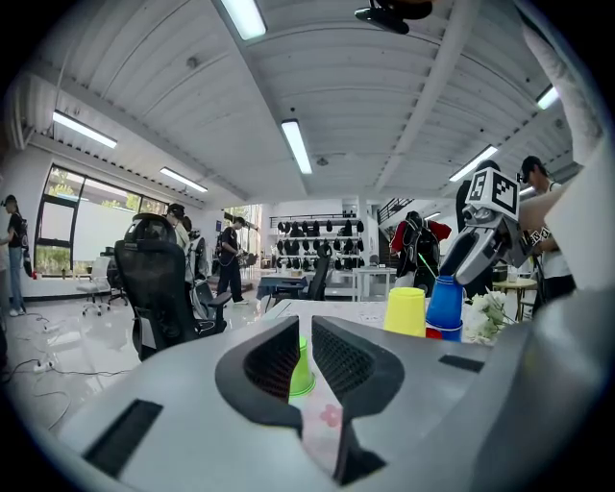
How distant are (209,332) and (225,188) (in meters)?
3.500

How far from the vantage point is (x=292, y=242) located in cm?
333.3

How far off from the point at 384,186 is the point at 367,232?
146.6 centimetres

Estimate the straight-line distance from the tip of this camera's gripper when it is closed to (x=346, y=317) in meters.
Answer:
0.396

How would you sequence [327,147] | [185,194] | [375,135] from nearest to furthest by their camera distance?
[375,135]
[327,147]
[185,194]

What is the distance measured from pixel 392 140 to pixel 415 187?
218.1 cm

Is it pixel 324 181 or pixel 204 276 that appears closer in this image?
pixel 204 276

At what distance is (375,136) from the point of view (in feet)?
6.236

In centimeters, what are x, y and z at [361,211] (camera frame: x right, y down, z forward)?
(147.0, -91.7, 363.8)

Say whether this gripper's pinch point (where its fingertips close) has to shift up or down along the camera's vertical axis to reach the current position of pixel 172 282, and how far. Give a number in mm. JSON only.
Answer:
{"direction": "down", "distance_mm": 99}

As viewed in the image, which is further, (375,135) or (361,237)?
(361,237)

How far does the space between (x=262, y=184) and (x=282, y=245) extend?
1.712 m

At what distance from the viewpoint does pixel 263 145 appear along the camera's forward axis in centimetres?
215.2

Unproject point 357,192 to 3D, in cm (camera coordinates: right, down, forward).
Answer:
(139.8, -145.5, 366.0)

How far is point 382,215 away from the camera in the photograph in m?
4.782

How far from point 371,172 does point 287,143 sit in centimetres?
200.0

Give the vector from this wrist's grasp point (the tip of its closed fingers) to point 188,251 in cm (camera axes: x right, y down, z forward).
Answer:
(-104.2, -1.2, 97.5)

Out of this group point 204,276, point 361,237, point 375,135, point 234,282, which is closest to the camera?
point 204,276

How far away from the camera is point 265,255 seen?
4953 millimetres

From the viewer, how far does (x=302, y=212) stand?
488.0 cm

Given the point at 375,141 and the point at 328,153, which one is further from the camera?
the point at 328,153

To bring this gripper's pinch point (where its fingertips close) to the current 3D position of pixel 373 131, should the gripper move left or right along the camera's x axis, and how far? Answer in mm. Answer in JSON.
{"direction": "right", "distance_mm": 1036}

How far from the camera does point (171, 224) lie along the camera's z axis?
0.540 m

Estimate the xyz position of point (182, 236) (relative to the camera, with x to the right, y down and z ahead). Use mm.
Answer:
(-1100, -87, 1065)

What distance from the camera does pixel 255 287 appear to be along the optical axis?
3.924 meters

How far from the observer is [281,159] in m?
2.554

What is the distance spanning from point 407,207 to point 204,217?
697.8 cm
